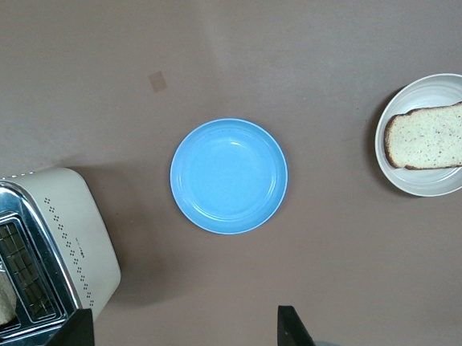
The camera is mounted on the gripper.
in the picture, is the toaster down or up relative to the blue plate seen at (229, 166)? Down
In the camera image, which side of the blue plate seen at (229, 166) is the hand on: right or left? Left
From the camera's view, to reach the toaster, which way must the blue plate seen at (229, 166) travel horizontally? Left
